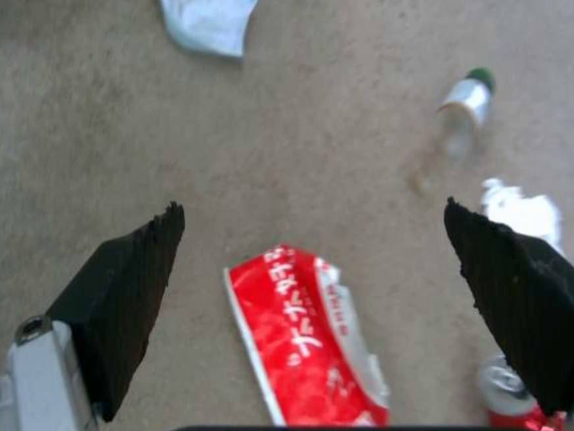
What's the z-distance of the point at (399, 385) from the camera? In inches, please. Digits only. 11.7
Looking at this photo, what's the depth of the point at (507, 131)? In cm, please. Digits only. 44.6
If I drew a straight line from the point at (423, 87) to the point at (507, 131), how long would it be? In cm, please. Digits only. 13.6
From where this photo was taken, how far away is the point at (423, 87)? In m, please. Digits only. 0.424
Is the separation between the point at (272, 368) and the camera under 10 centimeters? No
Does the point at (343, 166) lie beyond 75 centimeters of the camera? No
